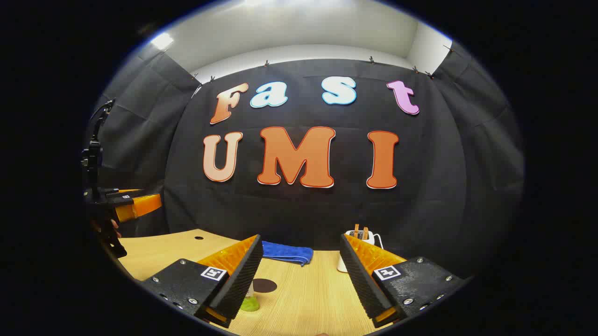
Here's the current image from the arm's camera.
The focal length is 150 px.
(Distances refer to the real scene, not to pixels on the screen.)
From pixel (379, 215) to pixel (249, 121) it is 80.3 centimeters.
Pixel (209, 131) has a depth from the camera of 75.3 centimeters.
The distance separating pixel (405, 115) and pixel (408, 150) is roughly 22.0 centimeters.
